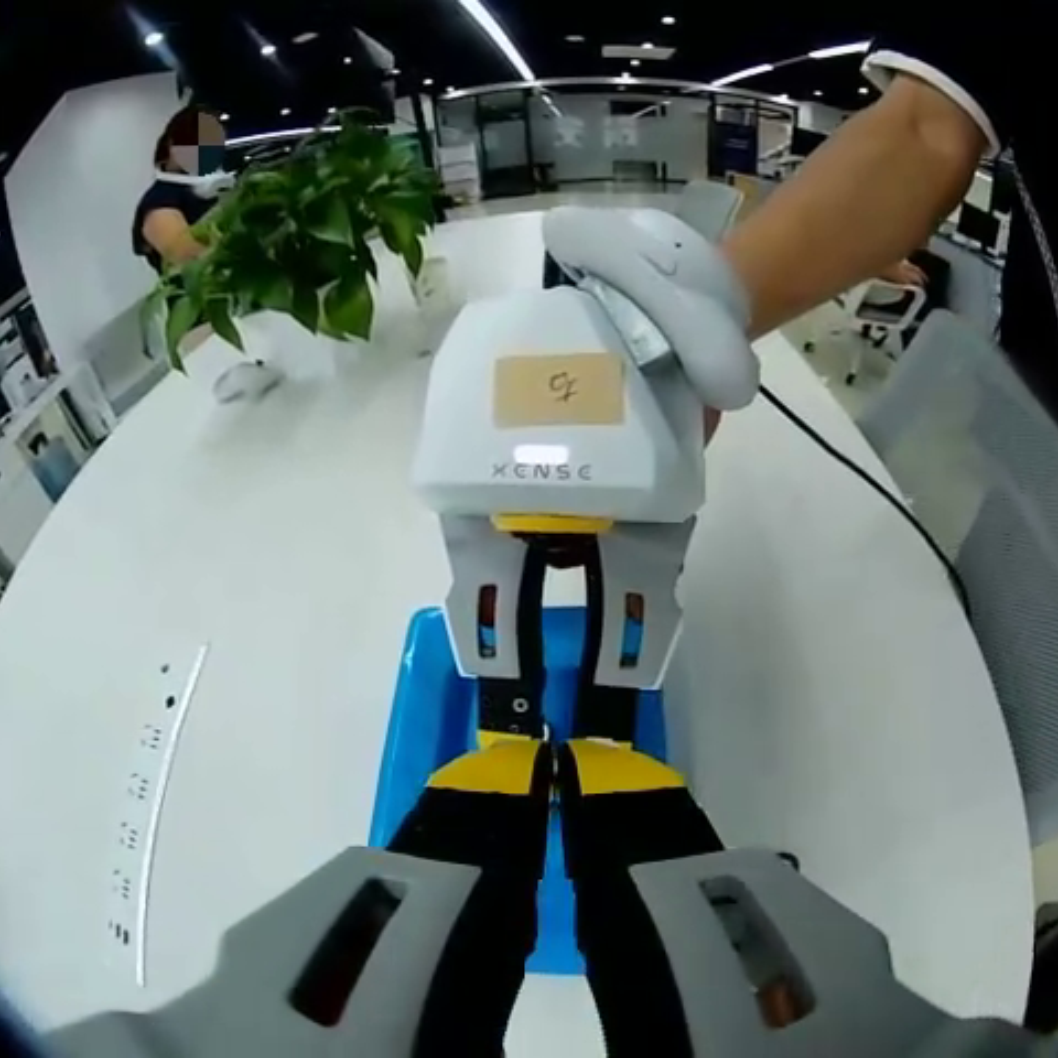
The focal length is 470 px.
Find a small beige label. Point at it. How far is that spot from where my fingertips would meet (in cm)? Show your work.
Where the fingertips would meet: pixel (566, 749), depth ≈ 11.6 cm
Small beige label: pixel (569, 386), depth ≈ 8.8 cm
Ahead = object depth - fingertip depth = 8.8 - 11.6 = -2.8 cm
Right of the fingertips ≈ 0.0 cm
Down from the fingertips ≈ -8.7 cm
Straight-line distance = sqrt(ahead^2 + right^2 + down^2) = sqrt((-2.8)^2 + 0.0^2 + (-8.7)^2) = 9.1 cm
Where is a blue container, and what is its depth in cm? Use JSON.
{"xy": [433, 732], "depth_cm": 22.0}
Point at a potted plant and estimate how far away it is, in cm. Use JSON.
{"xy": [294, 225], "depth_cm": 32.9}
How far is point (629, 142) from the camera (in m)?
4.504
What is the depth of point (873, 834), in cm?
16.5
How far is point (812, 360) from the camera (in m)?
1.969
